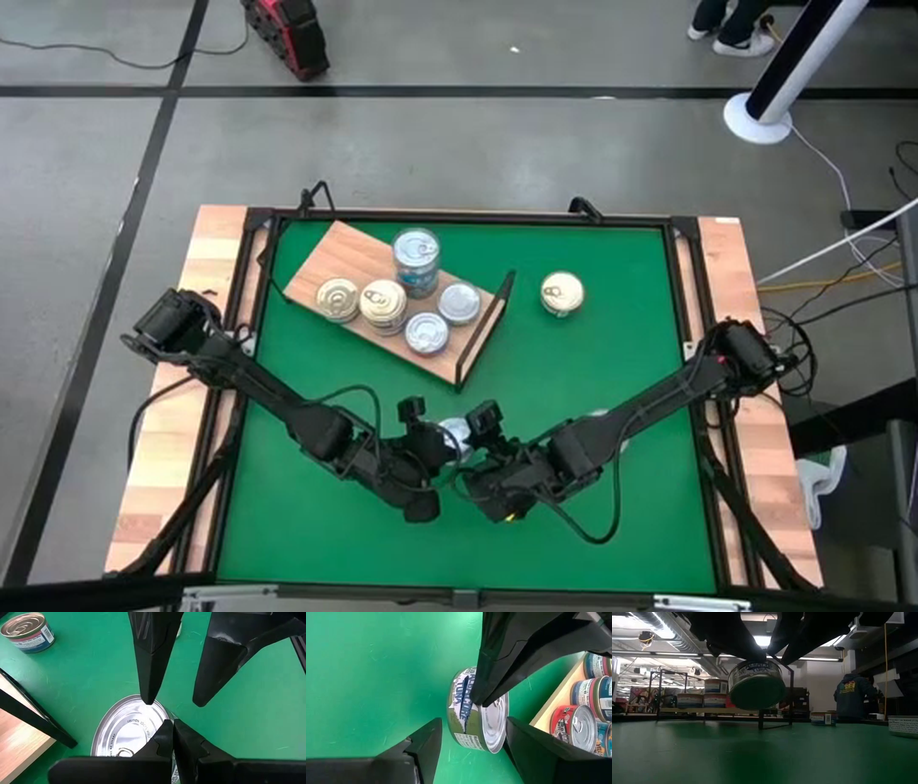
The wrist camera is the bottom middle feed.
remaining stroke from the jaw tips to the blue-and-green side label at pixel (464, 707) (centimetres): 1.2
